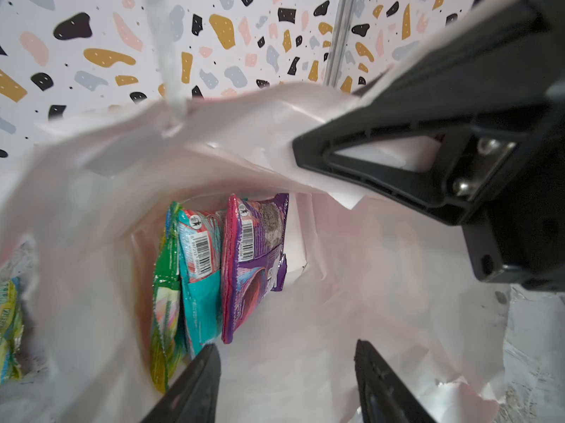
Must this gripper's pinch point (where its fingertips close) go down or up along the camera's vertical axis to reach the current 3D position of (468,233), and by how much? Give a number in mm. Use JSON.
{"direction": "up", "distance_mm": 45}

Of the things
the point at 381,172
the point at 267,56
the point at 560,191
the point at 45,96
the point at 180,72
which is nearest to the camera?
the point at 560,191

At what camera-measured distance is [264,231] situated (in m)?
0.250

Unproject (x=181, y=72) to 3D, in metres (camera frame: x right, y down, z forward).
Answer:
(-0.195, -0.253, 0.477)

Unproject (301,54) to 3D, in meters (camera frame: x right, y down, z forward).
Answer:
(0.053, -0.391, 0.645)

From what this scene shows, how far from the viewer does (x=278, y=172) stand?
107 mm

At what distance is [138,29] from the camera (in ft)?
1.307

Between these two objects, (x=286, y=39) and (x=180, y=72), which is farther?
(x=286, y=39)

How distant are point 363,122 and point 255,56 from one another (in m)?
0.579

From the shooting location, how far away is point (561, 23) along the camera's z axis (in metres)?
0.059

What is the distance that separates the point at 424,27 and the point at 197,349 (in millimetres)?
714

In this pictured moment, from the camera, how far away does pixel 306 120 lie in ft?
0.295

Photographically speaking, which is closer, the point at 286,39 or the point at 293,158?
the point at 293,158

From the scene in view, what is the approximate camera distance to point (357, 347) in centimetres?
9.2

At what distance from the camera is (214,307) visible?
0.700 ft

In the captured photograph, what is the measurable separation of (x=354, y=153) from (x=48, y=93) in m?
0.478

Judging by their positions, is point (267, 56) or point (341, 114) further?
point (267, 56)

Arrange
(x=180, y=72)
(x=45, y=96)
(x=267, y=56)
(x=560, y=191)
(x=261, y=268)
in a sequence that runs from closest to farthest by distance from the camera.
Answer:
1. (x=560, y=191)
2. (x=261, y=268)
3. (x=45, y=96)
4. (x=180, y=72)
5. (x=267, y=56)

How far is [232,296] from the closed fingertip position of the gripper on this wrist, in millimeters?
130

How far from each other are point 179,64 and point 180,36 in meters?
0.042

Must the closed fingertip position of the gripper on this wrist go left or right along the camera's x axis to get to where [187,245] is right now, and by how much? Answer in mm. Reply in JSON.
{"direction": "left", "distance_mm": 77}

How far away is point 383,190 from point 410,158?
1.7 cm

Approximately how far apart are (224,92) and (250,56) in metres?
0.095

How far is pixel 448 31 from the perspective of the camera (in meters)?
0.075

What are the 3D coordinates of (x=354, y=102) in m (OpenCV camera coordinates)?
(0.026, -0.036, 0.084)

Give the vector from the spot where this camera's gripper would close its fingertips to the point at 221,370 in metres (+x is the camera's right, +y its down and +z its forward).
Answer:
(-0.069, 0.110, 0.163)

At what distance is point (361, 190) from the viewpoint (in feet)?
0.345
